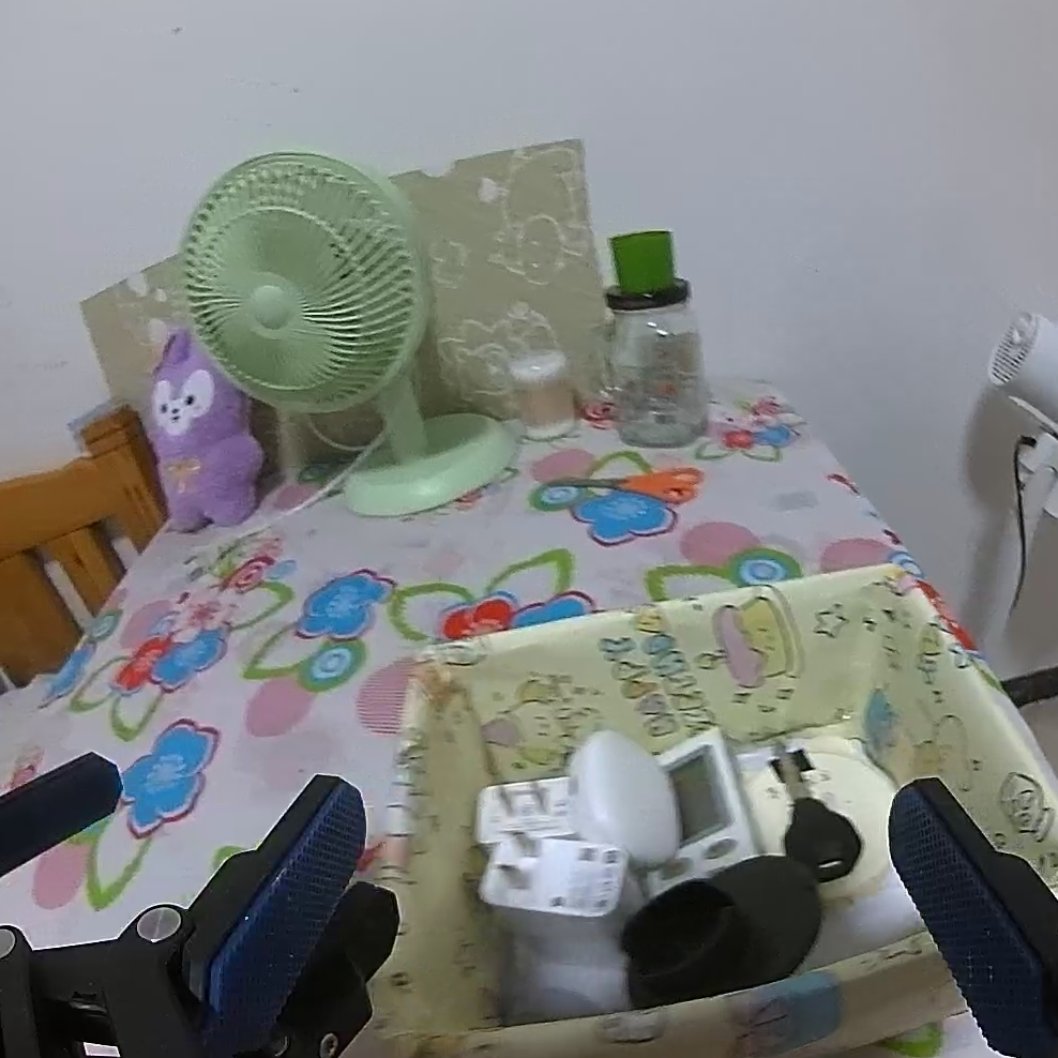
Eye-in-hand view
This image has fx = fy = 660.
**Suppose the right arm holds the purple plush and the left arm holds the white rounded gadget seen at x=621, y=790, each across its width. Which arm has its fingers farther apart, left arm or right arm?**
right arm

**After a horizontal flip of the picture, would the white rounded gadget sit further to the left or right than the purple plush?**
left

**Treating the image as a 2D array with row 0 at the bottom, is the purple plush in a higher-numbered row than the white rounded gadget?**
yes

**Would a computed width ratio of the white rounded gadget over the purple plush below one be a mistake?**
no

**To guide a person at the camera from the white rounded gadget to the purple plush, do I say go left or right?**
left

